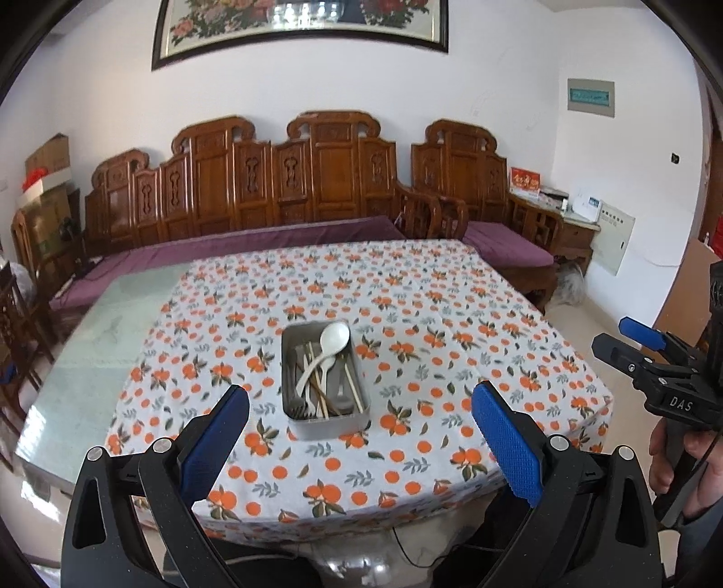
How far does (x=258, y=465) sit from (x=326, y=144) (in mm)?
1532

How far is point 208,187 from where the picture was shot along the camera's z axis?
130.6 centimetres

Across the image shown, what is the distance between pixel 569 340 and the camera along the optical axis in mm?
1309

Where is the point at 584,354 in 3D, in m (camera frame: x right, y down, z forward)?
(1.288, 0.268, 1.205)

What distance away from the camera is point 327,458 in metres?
0.35

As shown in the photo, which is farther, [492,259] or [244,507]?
[492,259]

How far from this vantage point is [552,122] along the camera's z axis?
143.9 centimetres

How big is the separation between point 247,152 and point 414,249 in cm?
110.8

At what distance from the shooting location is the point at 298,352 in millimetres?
514

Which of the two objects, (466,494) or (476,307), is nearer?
(466,494)

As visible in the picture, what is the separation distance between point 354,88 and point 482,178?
98.7cm

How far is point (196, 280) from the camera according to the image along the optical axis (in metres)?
0.74

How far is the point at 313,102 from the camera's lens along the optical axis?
49.03 inches

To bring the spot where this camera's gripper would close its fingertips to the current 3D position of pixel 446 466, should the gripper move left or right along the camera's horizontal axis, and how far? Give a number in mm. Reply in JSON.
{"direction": "right", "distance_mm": 121}

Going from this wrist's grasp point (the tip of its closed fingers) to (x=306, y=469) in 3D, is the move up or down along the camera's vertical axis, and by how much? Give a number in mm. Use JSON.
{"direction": "down", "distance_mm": 187}

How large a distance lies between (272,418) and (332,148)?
1445mm

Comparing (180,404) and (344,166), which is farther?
(344,166)

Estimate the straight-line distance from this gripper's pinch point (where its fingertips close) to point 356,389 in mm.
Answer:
336

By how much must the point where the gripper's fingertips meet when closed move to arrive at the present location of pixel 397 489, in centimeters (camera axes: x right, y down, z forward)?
(4.8, 20.5, 17.9)

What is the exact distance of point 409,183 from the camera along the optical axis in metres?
1.61

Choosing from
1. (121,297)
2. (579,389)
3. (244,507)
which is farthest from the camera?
(121,297)

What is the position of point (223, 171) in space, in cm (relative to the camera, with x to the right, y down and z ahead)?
(-77.5, -76.6, 129.2)

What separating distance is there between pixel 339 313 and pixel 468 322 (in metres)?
0.30

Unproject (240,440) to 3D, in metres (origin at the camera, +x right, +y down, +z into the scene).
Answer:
(-0.181, 0.200, 0.357)

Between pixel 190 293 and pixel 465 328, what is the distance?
0.73 meters

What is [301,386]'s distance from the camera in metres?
0.42

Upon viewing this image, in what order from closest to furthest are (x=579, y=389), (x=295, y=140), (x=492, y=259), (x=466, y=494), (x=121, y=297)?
(x=466, y=494), (x=579, y=389), (x=121, y=297), (x=492, y=259), (x=295, y=140)
